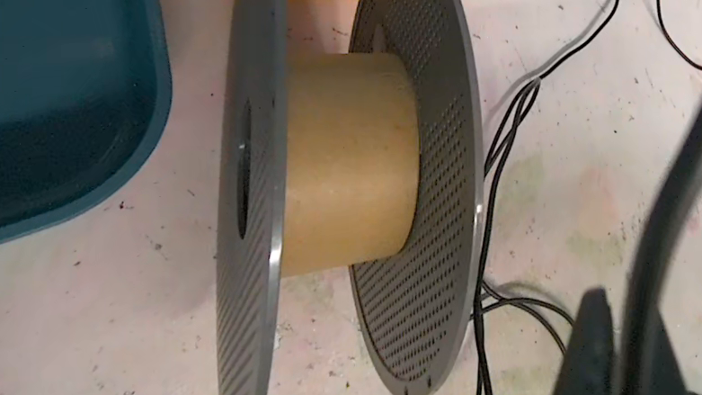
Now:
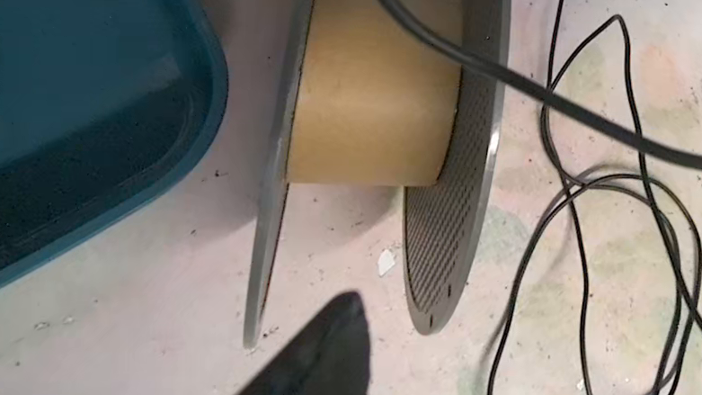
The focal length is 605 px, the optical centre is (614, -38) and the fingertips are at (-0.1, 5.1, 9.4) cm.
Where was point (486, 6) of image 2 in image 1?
[438, 97]
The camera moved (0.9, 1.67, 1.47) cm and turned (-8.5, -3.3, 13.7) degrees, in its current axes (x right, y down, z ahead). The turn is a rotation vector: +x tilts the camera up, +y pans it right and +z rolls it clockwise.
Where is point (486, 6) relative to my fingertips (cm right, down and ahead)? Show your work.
Same point in image 1: (438, 97)
Lens distortion: small, but non-square pixels can throw off triangulation
Depth ≈ 24.4 cm
Right of the camera = (x - centre x) × depth / focal length = (486 - 614) × 24.4 / 605 = -5.2 cm
Down from the camera = (y - centre y) × depth / focal length = (6 - (-38)) × 24.4 / 605 = 1.8 cm
From the fingertips = (right, down, depth) - fingertips = (-5.2, 1.8, 24.4) - (-0.1, 5.1, 9.4) = (-5.1, -3.3, 15.0) cm
If I closed now, would that point be between the fingertips? no
